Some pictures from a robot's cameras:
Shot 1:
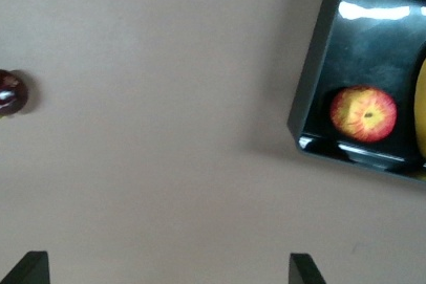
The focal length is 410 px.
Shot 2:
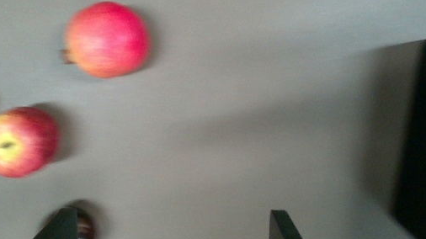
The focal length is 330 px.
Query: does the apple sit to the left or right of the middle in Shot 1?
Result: Right.
